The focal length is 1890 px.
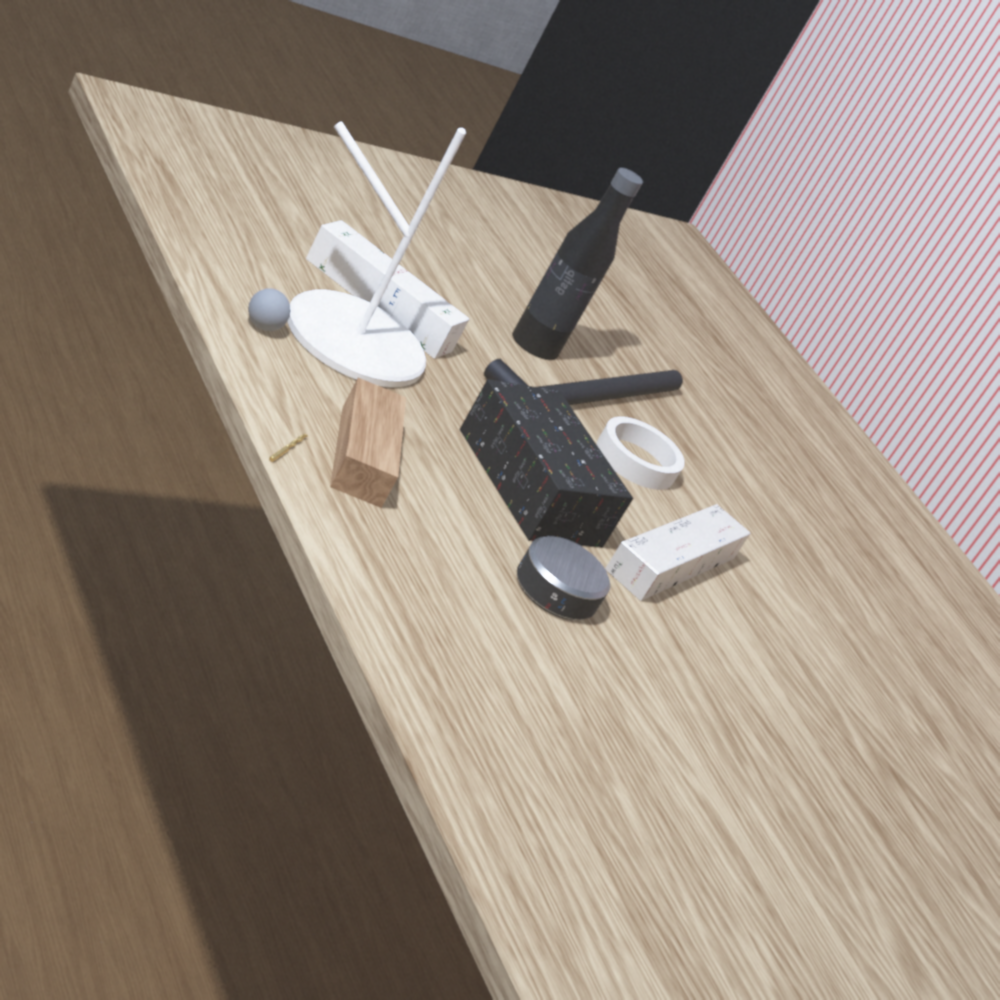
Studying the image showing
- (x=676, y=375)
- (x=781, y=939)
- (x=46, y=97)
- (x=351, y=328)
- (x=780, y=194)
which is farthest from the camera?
(x=46, y=97)

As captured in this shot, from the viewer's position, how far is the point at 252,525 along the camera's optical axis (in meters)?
3.28

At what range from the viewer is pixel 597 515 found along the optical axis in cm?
184.2

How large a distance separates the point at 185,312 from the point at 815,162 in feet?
3.35

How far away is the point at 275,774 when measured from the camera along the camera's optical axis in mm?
2806

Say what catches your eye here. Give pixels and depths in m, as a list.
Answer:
- bottle (575, 273): 2.096 m

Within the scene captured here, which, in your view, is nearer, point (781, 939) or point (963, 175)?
point (781, 939)

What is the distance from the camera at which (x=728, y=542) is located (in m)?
1.93

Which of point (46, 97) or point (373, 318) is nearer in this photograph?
point (373, 318)

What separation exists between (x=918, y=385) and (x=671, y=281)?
1.207 feet

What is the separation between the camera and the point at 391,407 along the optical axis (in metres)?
1.83

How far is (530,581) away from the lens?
173.8cm

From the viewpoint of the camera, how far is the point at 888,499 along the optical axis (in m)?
2.29

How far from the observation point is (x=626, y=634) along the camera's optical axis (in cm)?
177.4

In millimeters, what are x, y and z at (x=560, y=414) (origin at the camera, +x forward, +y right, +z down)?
(1916, 61, -86)

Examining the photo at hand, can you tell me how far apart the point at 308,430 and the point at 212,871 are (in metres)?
1.00

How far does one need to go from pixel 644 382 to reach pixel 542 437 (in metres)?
0.35

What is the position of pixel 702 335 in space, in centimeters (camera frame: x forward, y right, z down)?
(242.5, 25.9, -21.1)
